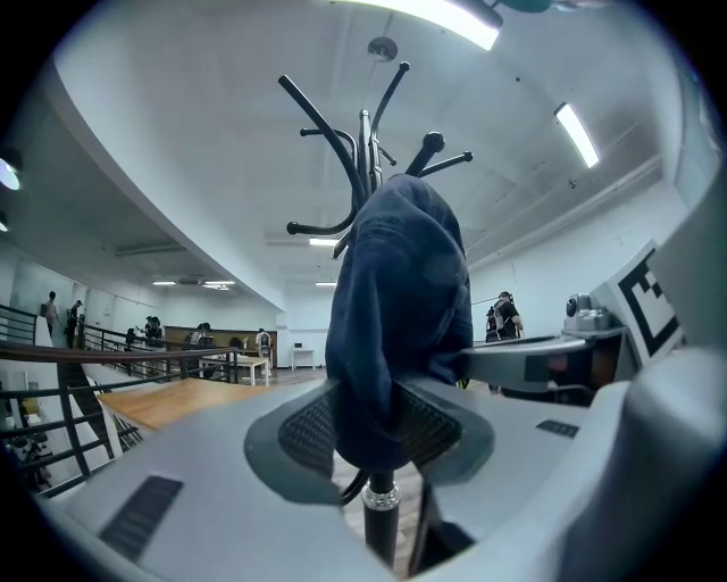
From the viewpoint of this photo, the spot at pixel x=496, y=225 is 11.4 ft away.
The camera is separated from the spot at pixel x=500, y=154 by 6.2 ft.
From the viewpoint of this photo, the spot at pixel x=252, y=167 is 6.6 ft away.
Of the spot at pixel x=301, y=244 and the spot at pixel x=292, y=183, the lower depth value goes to the spot at pixel x=292, y=183.
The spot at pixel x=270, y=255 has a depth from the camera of 13.8 ft.
